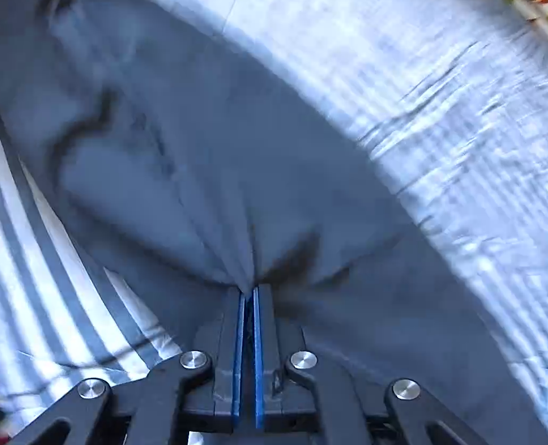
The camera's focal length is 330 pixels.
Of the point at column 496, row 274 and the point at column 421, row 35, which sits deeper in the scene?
the point at column 421, row 35

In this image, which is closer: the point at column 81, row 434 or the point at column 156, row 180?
the point at column 81, row 434

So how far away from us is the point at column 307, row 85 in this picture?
269 mm

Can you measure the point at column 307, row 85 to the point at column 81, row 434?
281 mm

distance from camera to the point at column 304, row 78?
273 mm

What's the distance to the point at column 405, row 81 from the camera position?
305 mm

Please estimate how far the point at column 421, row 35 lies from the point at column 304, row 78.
241 mm

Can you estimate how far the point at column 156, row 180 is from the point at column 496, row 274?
255 mm

